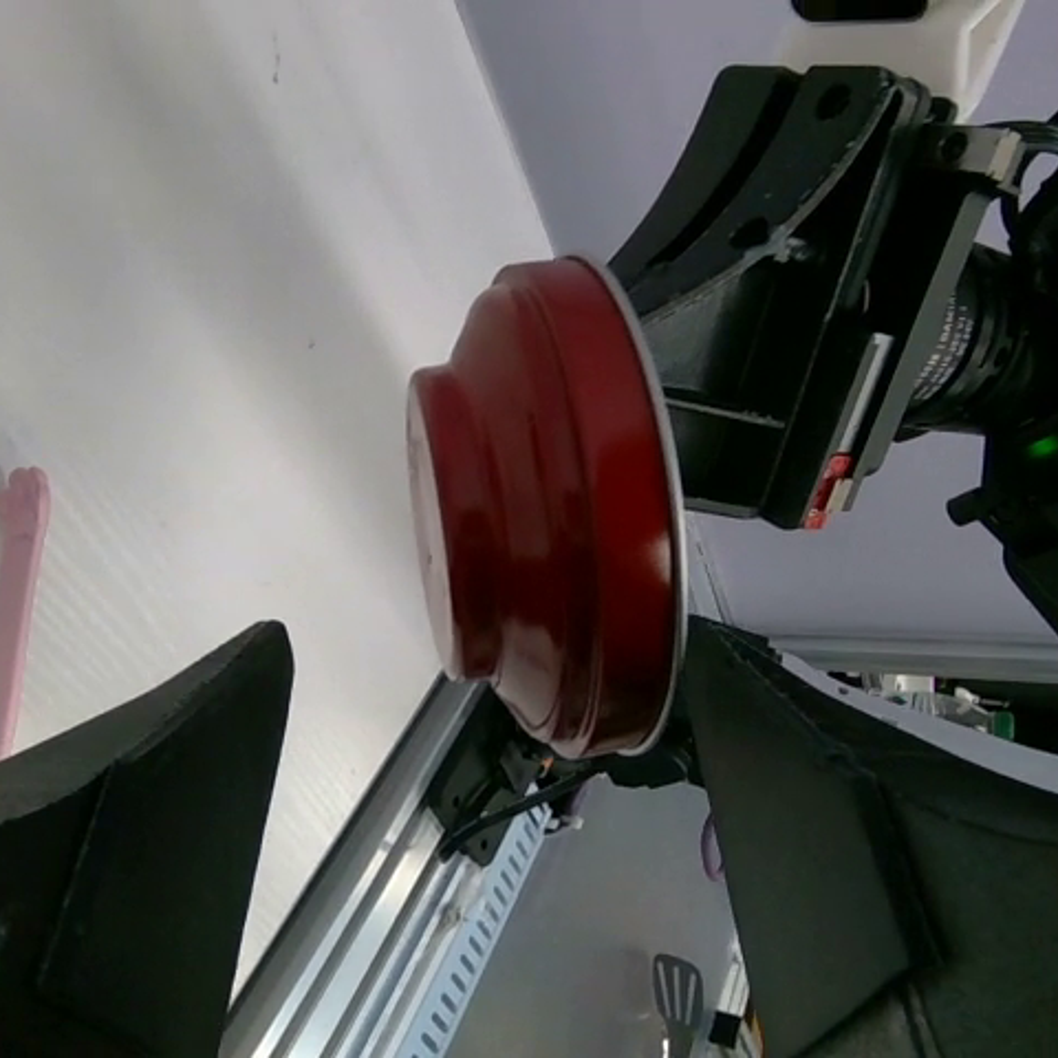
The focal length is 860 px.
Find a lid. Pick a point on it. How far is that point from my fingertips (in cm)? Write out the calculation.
Where the fingertips would meet: pixel (492, 648), depth ≈ 14.9 cm
Lid: pixel (545, 530), depth ≈ 12.6 cm
Forward = object depth - fingertip depth = 12.6 - 14.9 = -2.3 cm
Right of the fingertips ≈ 0.8 cm
Down from the fingertips ≈ -2.0 cm
Total distance = sqrt(forward^2 + right^2 + down^2) = sqrt((-2.3)^2 + 0.8^2 + (-2.0)^2) = 3.2 cm
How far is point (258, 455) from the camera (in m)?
0.380
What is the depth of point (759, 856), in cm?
11.1
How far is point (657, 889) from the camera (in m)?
0.704
